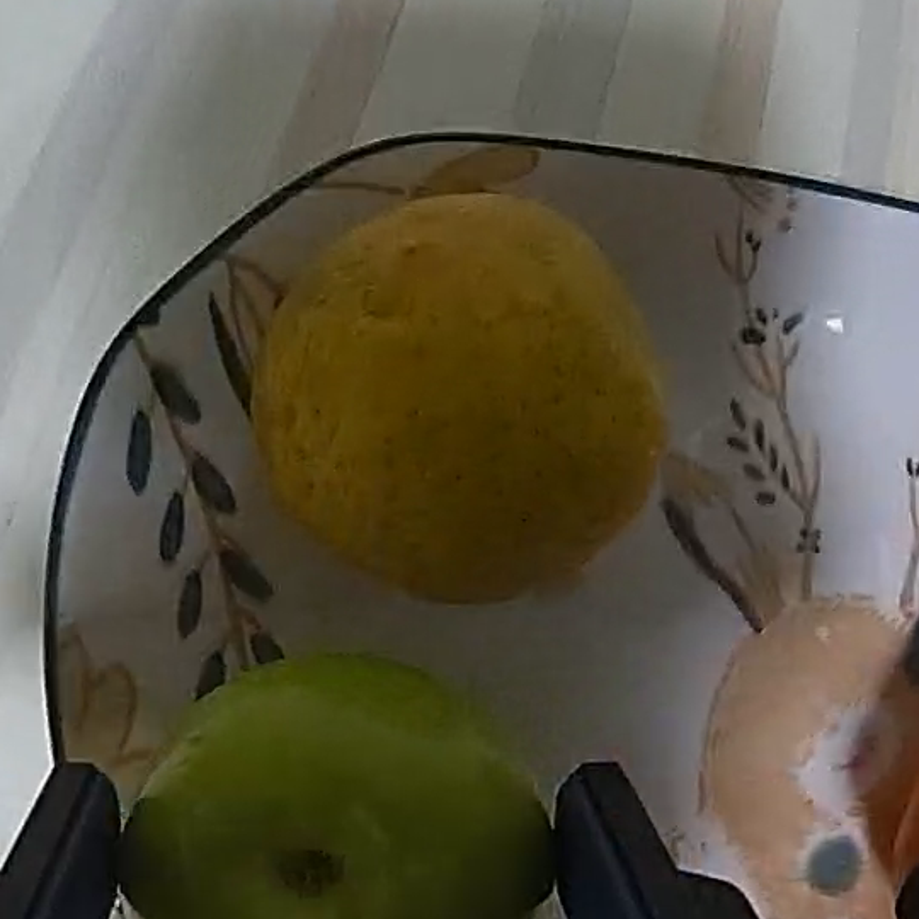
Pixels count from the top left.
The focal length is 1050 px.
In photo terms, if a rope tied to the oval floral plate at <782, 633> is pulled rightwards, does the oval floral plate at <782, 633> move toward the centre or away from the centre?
away from the centre
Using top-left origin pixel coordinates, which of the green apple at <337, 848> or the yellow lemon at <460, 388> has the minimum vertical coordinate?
the yellow lemon
